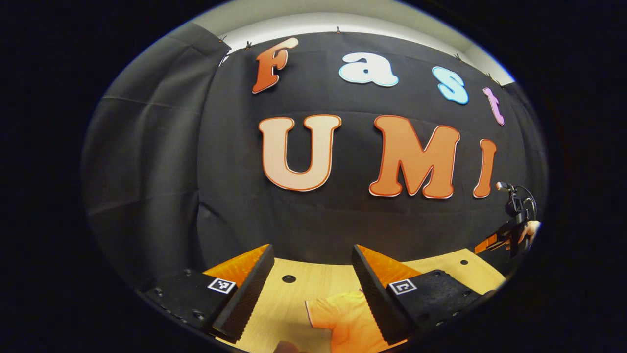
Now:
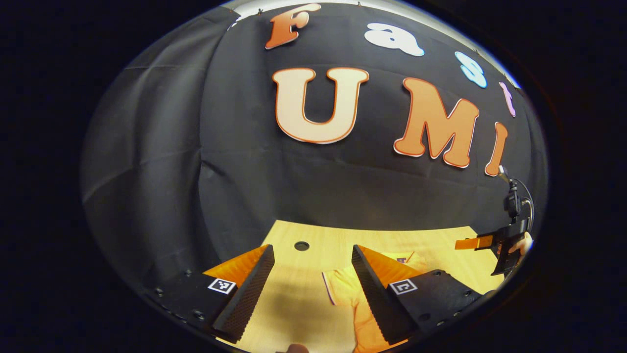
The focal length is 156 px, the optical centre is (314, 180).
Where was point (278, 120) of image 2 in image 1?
[265, 169]
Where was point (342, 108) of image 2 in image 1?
[318, 157]
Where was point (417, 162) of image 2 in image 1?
[395, 201]
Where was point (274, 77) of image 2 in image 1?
[260, 127]
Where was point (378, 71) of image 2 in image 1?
[351, 114]
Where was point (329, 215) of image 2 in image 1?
[315, 254]
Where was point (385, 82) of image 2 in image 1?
[357, 125]
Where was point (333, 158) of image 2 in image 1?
[314, 204]
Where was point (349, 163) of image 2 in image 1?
[329, 206]
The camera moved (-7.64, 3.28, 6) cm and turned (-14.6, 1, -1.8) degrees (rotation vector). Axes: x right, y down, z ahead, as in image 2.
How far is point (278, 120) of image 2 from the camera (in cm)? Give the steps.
In image 1: (265, 169)
Lens distortion: too large to triangulate
Estimated depth: about 50.5 cm
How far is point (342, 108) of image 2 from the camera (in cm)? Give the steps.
In image 1: (318, 157)
Lens distortion: too large to triangulate
Estimated depth: about 44.4 cm
